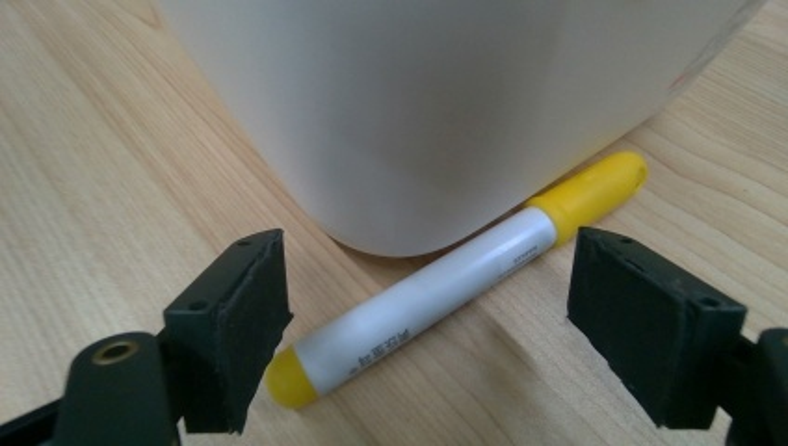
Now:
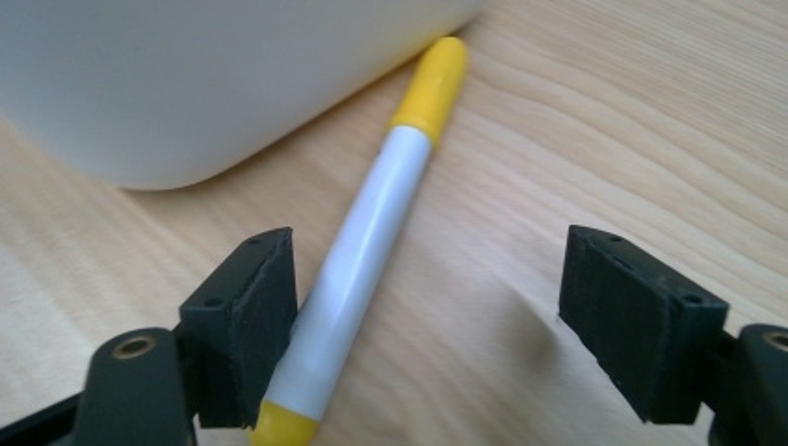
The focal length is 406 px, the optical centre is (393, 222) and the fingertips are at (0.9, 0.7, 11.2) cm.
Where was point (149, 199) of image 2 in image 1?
[367, 261]
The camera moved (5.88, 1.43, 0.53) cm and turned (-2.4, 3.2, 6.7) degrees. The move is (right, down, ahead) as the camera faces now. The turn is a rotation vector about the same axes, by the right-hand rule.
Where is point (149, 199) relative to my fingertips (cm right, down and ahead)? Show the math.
In image 1: (367, 261)
Lens distortion: small
Corrected for the turn = (367, 261) rotated by (2.4, -3.2, -6.7) degrees = (348, 248)
Disparity in x = 348 - 149 = 199 px
Pixels from centre = 348 - 393 = -45 px
Depth = (focal length · move right - pixels from centre · move ahead) / disparity = (406 · 5.88 - (-45) · 0.53) / 199 = (2387.28 - (-23.85)) / 199 = 2411.13 / 199 = 12.1 cm
Right of the camera = (x - centre x) · depth / focal length = (149 - 393) · 12.1 / 406 = -7.3 cm
Down from the camera = (y - centre y) · depth / focal length = (199 - 222) · 12.1 / 406 = -0.7 cm
From the fingertips = (right, down, depth) - fingertips = (-7.3, -0.7, 12.1) - (0.9, 0.7, 11.2) = (-8.2, -1.4, 0.9) cm
Between the fingers? no
